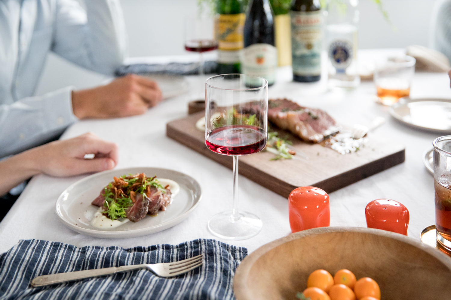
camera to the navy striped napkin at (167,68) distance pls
Approximately 1.566 m

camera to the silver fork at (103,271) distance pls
Approximately 0.749 m

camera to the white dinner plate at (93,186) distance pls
Approximately 0.952 m

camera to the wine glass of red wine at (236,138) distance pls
Approximately 0.807 m

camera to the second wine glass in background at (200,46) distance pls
Approximately 1.325 m

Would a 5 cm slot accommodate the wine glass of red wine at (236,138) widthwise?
No

